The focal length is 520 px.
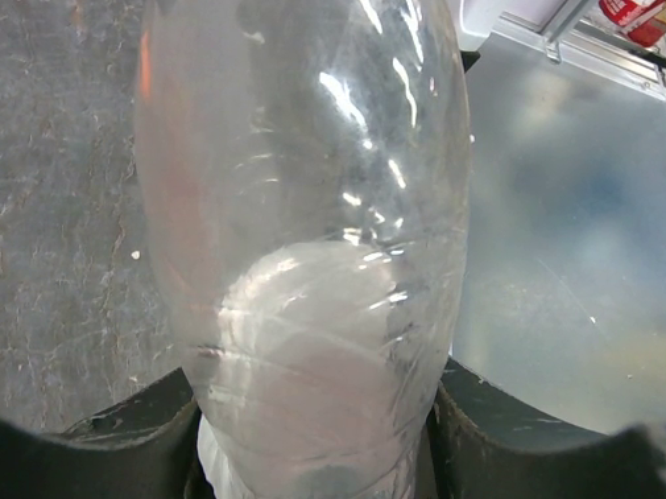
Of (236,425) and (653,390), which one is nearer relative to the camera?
(236,425)

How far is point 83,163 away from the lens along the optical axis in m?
0.428

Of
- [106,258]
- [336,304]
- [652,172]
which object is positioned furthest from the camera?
[652,172]

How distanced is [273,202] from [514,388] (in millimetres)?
446

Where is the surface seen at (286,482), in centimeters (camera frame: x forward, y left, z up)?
(7.2, 0.7, -3.3)

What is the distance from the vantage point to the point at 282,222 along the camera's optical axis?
7.3 centimetres

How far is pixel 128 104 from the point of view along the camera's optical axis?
46.9 centimetres

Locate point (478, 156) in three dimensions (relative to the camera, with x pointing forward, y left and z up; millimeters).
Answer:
(593, -166, 106)

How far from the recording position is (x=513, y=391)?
18.17 inches

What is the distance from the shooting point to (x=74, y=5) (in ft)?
1.647

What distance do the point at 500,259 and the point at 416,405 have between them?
0.473m

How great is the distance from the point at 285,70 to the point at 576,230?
0.589m

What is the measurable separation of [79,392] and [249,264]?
333 millimetres

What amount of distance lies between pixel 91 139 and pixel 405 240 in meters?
0.433

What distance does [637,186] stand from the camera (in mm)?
668

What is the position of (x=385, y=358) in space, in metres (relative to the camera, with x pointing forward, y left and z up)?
(0.073, -0.007, -0.015)

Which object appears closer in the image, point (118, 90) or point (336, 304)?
point (336, 304)

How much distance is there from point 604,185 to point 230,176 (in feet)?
2.220

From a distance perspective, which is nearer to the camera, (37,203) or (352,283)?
(352,283)

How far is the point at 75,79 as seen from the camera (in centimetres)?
46.4

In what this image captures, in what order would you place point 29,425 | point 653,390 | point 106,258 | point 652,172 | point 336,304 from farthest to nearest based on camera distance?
1. point 652,172
2. point 653,390
3. point 106,258
4. point 29,425
5. point 336,304

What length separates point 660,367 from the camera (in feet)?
1.752

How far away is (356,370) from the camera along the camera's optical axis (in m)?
0.070
